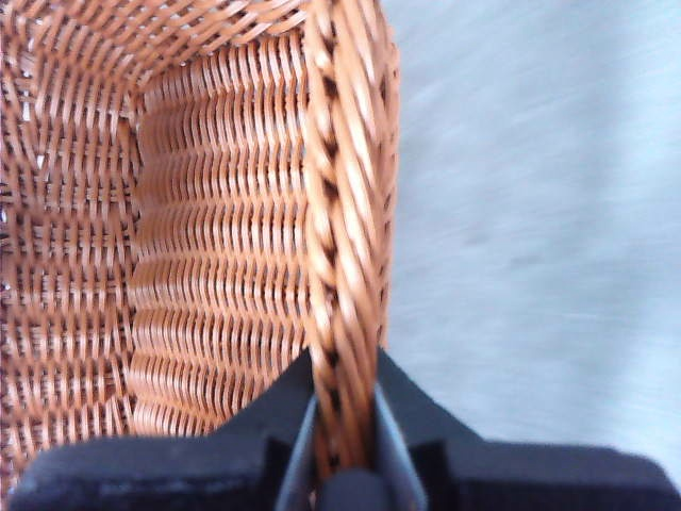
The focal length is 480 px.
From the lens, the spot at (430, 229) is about 0.248 m away.
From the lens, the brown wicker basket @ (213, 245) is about 0.211 m away.
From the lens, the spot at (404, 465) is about 0.077 m away.
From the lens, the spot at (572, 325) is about 0.218 m away.
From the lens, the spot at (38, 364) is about 0.211 m away.
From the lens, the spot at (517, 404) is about 0.224 m away.
